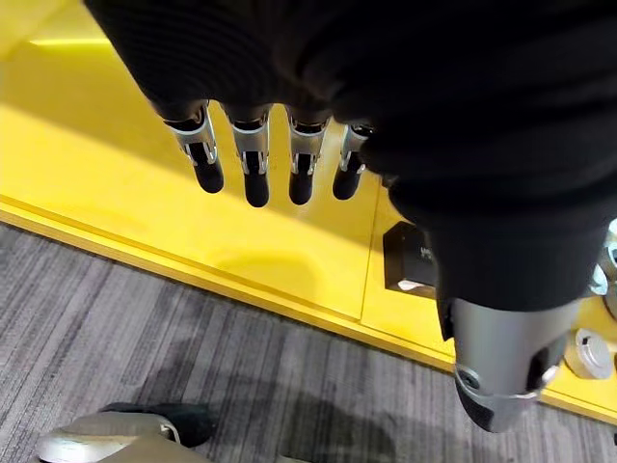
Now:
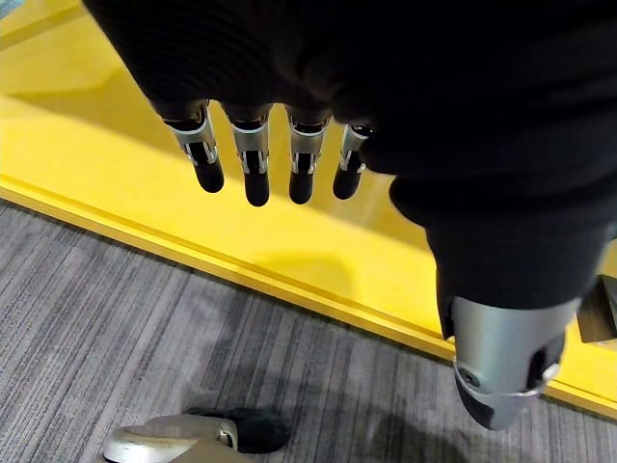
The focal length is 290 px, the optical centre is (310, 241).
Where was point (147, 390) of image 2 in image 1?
[60, 387]
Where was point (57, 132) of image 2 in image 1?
out of view
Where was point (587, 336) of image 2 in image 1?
hidden
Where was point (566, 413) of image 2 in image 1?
hidden
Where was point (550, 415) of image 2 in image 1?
hidden
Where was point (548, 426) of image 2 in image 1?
hidden
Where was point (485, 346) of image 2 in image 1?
on the gripper
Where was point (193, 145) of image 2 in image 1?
on the gripper
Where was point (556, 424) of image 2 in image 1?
hidden
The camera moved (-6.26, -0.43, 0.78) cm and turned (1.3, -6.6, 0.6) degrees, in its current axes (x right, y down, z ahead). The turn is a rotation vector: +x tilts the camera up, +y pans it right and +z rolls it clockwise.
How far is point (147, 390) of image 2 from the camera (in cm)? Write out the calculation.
Same point in image 1: (60, 387)
Lens distortion: small
Corrected for the turn = (60, 387) rotated by (-1.3, 6.6, -0.6) degrees = (112, 385)
Disparity in x = 112 - 147 = -35 px
Pixels from centre = 112 - 310 = -198 px
Depth = (focal length · move right - pixels from centre · move ahead) / disparity = (290 · (-6.26) - (-198) · 0.78) / (-35) = (-1815.4 - (-154.44)) / (-35) = -1660.96 / (-35) = 47.5 cm
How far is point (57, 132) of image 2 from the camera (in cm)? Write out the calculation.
Same point in image 1: out of view, so can't triangulate
Estimated depth ≈ 39.8 cm
